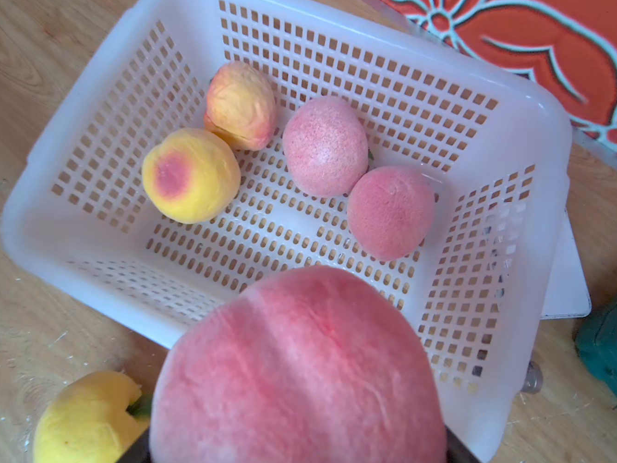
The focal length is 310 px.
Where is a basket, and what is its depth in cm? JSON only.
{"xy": [20, 234], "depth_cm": 21.1}
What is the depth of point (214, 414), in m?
0.067
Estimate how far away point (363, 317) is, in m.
0.078
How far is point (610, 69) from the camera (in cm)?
30.4
